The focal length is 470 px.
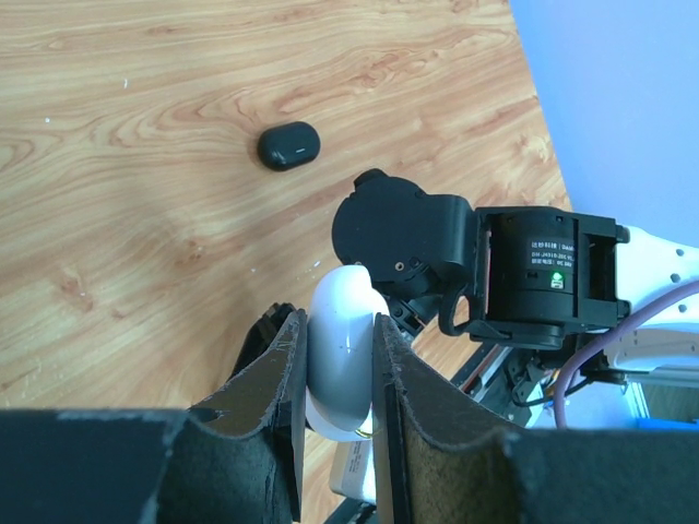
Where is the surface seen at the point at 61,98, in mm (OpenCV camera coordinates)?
(-199, -113, 323)

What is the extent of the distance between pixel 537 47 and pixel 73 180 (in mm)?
785

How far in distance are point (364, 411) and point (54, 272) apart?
0.879 feet

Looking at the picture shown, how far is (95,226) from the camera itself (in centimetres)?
32.9

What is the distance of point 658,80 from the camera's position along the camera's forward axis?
735mm

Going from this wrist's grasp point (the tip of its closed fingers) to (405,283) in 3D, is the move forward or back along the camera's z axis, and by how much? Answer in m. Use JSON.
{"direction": "forward", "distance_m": 0.091}

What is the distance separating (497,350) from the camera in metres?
0.652

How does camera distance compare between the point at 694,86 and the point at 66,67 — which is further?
the point at 694,86

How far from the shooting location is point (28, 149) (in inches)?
12.10

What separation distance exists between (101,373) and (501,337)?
0.266 m

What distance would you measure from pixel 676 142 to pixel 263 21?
681mm

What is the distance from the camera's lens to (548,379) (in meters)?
0.733

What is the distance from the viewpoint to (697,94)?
0.711 metres

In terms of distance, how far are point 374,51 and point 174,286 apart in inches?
14.07

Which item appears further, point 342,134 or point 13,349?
point 342,134

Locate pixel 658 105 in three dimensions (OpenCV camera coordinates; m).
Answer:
(0.491, -0.249, 0.749)

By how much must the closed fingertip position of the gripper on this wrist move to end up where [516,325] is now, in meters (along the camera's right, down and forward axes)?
(0.099, 0.018, 0.126)

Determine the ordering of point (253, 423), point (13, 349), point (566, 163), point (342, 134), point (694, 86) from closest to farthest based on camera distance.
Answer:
1. point (253, 423)
2. point (13, 349)
3. point (342, 134)
4. point (694, 86)
5. point (566, 163)

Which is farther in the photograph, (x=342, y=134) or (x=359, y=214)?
(x=342, y=134)

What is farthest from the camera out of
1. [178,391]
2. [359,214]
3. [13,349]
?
[178,391]

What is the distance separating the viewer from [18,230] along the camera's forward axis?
0.298 metres

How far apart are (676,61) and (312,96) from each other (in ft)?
1.957

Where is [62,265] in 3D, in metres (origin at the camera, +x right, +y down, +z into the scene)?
(-0.192, 0.003, 0.313)

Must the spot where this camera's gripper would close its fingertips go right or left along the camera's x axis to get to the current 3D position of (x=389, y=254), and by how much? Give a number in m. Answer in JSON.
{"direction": "right", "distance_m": 0.022}

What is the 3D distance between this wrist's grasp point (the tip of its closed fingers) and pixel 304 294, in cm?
29.7

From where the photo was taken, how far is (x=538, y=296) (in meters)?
0.267

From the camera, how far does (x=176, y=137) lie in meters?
0.376
